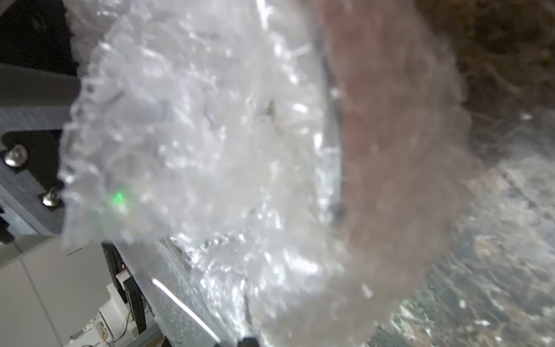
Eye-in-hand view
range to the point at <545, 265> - 10.6 centimetres
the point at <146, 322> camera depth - 101.6 centimetres
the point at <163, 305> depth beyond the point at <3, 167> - 51.7 centimetres
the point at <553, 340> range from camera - 11.5 centimetres
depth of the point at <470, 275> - 12.6 centimetres
